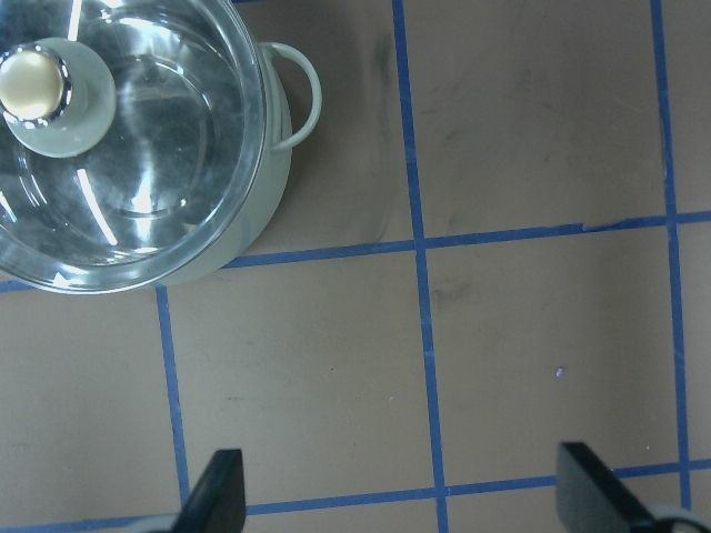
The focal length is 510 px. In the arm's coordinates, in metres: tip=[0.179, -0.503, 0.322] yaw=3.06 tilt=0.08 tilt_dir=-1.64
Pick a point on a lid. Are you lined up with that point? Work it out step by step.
Lid: at (131, 150)
Where the gripper would land: (373, 325)
Error right in the picture ≈ -0.185 m
Error up in the picture ≈ 0.148 m
Picture right, in the arm's axes = (cos(yaw), sin(yaw)) = (cos(3.06), sin(3.06)) = (-0.997, 0.082)
Picture up, in the arm's axes = (-sin(yaw), cos(yaw)) = (-0.082, -0.997)
Move = error right × picture right + error up × picture up = -0.185 × (-0.997, 0.082) + 0.148 × (-0.082, -0.997) = (0.172, -0.163) m
New position = tip + move = (0.179, -0.503) + (0.172, -0.163) = (0.351, -0.666) m
Length of the move = √(0.172² + (-0.163)²) = 0.237 m
Lined up (within 0.02 m)? 0.237 ≥ 0.02, so no
